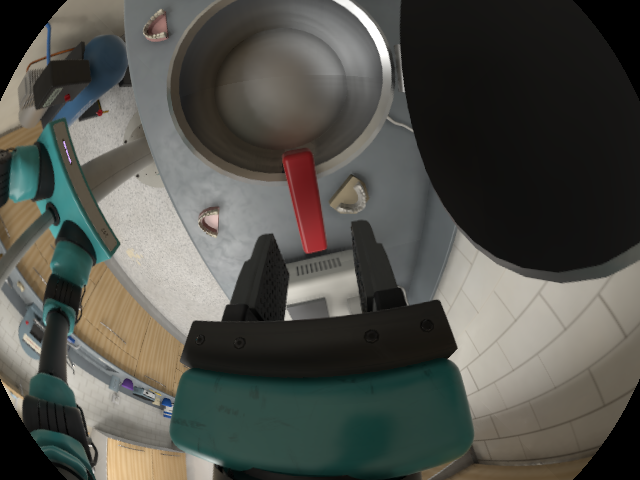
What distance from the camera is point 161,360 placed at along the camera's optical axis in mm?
1456

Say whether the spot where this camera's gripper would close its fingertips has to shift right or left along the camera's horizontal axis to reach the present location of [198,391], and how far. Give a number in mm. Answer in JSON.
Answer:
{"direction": "left", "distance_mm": 37}

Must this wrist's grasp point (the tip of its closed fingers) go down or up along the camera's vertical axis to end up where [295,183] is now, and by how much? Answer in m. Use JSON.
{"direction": "up", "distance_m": 0.047}

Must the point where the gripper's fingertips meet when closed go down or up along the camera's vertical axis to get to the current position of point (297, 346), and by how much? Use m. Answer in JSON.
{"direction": "down", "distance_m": 0.026}

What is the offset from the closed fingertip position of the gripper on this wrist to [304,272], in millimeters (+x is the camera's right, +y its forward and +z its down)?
(-31, 304, 61)

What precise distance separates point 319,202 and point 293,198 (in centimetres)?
2.1

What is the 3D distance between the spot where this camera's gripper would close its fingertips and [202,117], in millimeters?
171

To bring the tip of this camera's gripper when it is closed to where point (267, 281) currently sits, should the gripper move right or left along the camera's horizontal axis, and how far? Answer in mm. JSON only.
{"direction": "left", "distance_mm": 24}

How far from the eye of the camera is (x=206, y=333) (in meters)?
0.07

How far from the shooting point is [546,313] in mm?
161

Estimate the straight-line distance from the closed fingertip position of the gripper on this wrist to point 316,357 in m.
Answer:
0.08

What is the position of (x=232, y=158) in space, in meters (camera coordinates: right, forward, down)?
(-0.079, 0.169, -0.073)

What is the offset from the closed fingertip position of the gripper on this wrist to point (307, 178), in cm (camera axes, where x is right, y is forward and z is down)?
(-0.7, 1.5, -5.1)

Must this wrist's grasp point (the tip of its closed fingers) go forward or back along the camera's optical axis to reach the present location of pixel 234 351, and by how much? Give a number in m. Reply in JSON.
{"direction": "back", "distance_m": 0.072}

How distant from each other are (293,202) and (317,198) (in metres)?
0.02

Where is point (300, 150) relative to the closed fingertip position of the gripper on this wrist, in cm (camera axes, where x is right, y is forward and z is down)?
(-1.2, 1.0, -7.1)

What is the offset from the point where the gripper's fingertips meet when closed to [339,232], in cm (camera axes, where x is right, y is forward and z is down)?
(4.5, 32.7, -2.3)

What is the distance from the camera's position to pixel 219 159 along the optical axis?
0.15 m

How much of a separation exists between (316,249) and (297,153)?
3.35 inches

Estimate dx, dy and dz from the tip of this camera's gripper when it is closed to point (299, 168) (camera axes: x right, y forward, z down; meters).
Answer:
(-0.012, 0.009, -0.057)
